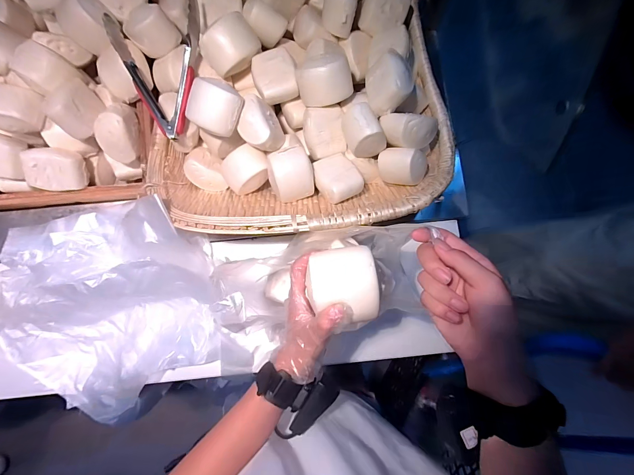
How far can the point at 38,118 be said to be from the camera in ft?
1.618

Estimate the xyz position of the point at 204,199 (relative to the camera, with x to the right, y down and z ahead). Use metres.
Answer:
(-0.199, -0.067, 0.541)

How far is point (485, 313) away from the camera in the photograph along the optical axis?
0.260 meters

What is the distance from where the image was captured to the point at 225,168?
51.9cm

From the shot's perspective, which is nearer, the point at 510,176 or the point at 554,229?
the point at 554,229

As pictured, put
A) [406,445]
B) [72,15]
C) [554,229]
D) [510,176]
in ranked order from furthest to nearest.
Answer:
[510,176] > [554,229] > [72,15] > [406,445]

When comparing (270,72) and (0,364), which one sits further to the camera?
(0,364)

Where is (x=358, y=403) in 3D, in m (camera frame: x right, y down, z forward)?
(0.067, 0.272, 0.500)

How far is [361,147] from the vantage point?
479 millimetres

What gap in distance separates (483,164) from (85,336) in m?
1.286

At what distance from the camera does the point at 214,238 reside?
22.91 inches

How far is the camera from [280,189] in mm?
484

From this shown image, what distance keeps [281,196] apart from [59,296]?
0.403m

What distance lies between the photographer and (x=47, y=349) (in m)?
0.554

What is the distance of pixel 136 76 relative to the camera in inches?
19.44

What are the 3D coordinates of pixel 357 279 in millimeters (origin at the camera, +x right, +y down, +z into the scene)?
(40, 42, 308)

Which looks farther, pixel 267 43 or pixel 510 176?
pixel 510 176

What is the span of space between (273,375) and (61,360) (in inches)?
18.57

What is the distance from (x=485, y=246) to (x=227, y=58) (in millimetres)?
764

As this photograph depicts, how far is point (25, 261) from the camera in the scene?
1.693 ft

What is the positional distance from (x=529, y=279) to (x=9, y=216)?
1.068 m

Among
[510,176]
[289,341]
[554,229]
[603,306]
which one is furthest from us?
[510,176]

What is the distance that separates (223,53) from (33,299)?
499 millimetres
